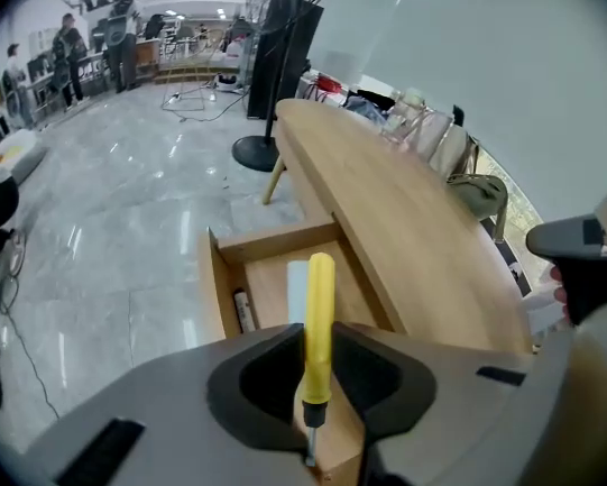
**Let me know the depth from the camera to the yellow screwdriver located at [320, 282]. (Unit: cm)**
roughly 11.0 centimeters

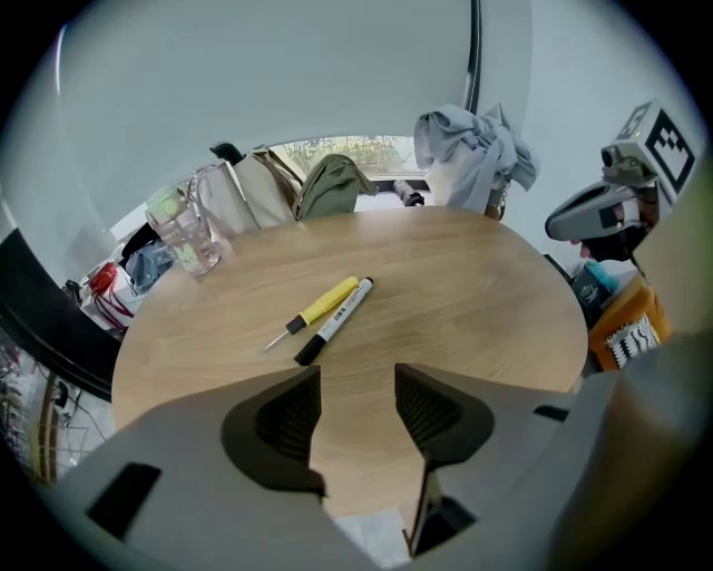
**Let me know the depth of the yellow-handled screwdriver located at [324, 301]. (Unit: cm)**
roughly 21.1 centimeters

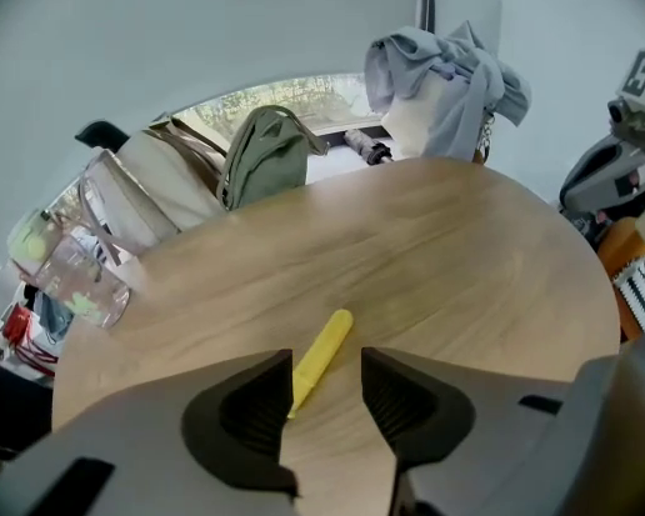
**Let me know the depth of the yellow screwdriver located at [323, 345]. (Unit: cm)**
roughly 13.7 centimeters

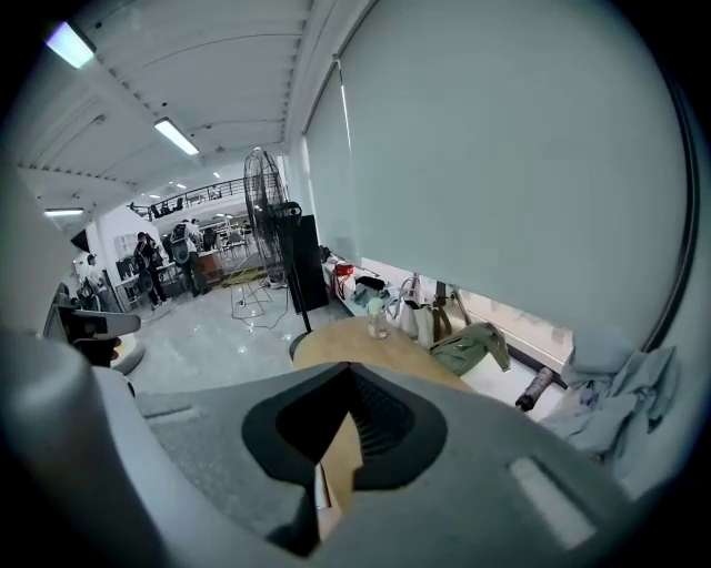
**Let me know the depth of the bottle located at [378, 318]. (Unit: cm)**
roughly 68.9 centimeters

